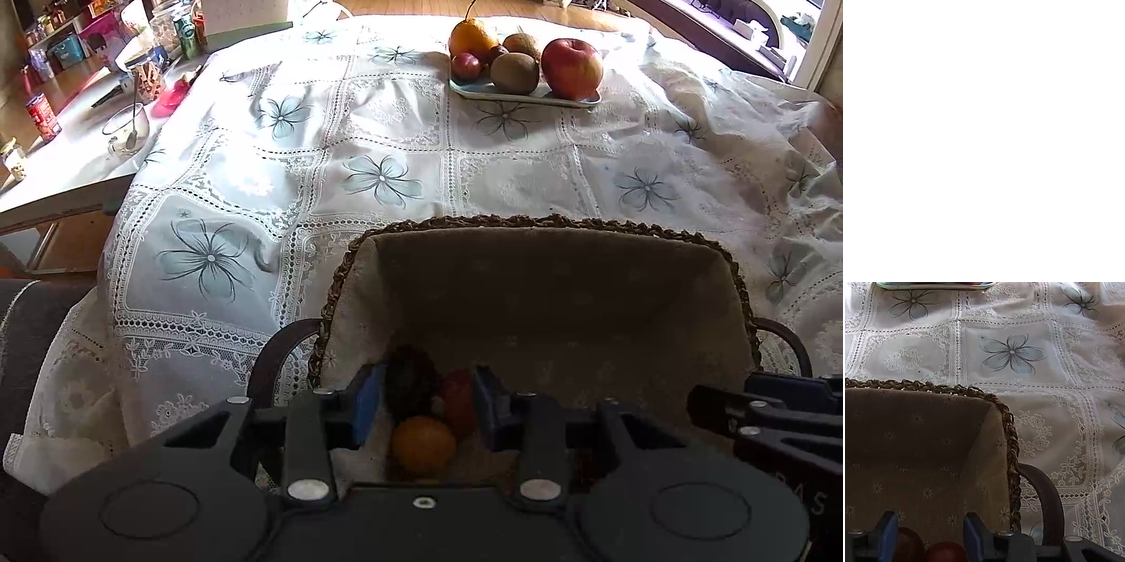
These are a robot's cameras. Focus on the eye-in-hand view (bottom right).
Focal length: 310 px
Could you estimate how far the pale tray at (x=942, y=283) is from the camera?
Roughly 0.458 metres from the viewpoint.
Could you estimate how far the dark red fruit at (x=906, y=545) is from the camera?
Roughly 0.231 metres from the viewpoint.
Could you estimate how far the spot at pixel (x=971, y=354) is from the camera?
Roughly 0.387 metres from the viewpoint.
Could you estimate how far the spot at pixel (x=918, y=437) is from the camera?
Roughly 0.253 metres from the viewpoint.
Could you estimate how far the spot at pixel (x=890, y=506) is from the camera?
Roughly 0.270 metres from the viewpoint.
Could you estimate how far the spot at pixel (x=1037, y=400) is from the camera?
Roughly 0.323 metres from the viewpoint.
